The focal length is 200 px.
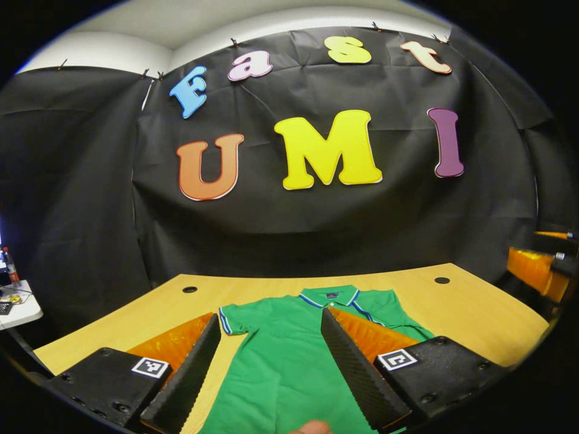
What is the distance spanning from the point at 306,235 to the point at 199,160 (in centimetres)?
53.4

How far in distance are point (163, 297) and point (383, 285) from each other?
2.194 feet

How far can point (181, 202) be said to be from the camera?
2.256 ft

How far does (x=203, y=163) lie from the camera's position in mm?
686

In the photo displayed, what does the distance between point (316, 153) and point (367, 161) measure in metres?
0.174

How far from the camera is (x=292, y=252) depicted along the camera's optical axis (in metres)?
0.680

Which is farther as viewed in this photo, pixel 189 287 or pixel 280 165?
pixel 280 165

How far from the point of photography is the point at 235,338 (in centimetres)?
31.4

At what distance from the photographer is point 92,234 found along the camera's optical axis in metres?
0.473

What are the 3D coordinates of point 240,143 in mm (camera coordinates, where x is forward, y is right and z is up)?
(676, -176, 322)

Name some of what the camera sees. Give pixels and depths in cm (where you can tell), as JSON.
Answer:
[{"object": "short sleeve", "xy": [236, 318], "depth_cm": 37.4}, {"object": "collar", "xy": [332, 295], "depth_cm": 47.3}, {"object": "green polo shirt", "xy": [286, 355], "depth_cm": 26.4}, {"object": "wooden table", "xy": [474, 307]}, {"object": "black cloth wall", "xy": [292, 235], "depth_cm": 66.8}]

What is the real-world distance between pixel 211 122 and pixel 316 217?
0.614 metres

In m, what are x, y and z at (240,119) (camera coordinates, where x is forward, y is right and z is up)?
(0.667, -0.179, 0.446)

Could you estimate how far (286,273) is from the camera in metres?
0.691

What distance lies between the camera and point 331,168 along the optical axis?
0.617 metres

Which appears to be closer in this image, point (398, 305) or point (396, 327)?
point (396, 327)

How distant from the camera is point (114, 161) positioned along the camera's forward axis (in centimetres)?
57.0
